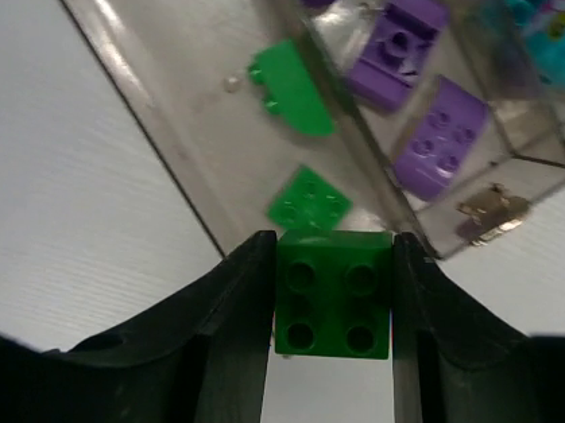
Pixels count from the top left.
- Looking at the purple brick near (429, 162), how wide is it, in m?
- 0.030 m.
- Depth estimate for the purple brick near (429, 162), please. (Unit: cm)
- 26.6 cm.
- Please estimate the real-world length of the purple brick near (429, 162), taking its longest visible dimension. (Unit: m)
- 0.058 m.
